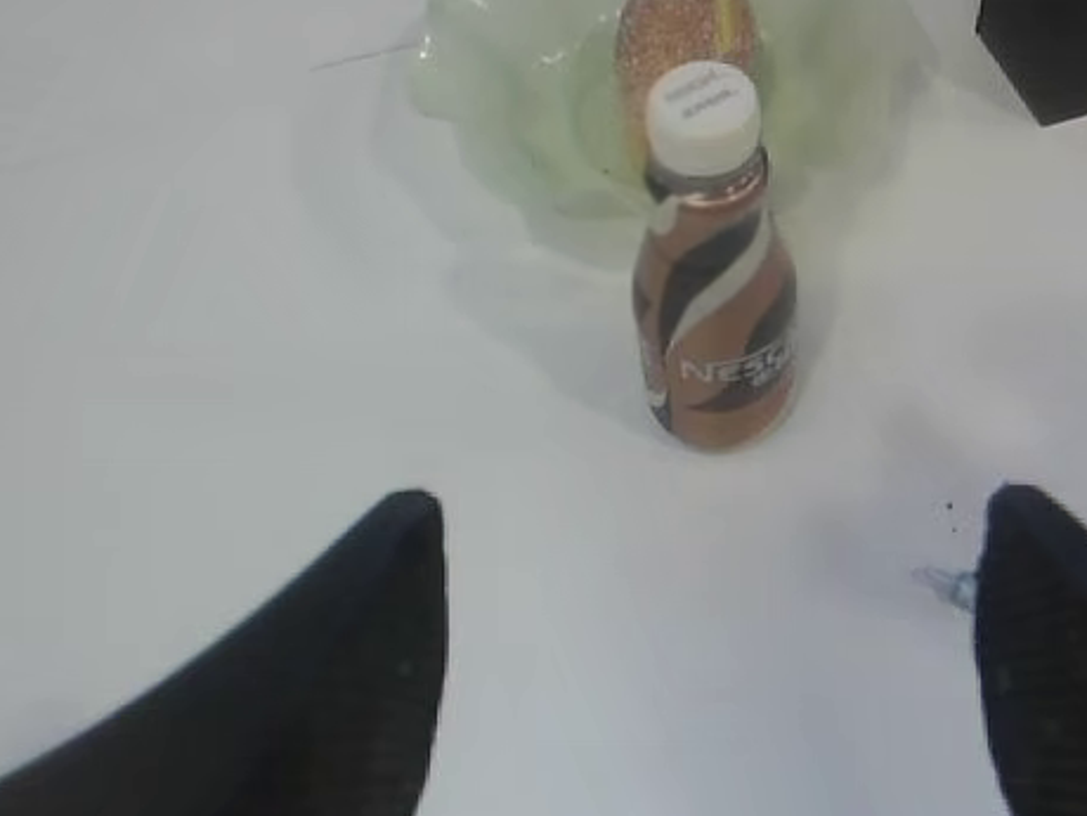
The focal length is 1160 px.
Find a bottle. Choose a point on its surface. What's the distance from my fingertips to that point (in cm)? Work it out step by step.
Where the fingertips would meet: at (711, 570), depth ≈ 12.0 cm
Bottle: at (717, 285), depth ≈ 36.3 cm
Ahead = object depth − fingertip depth = 36.3 − 12.0 = 24.3 cm
Right of the fingertips ≈ 0.6 cm
Down from the fingertips ≈ -2.5 cm
Distance = √(ahead² + right² + down²) = √(24.3² + 0.6² + (-2.5)²) = 24.4 cm
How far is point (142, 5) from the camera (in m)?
0.619
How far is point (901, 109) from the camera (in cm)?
54.6
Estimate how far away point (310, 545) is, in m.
0.428
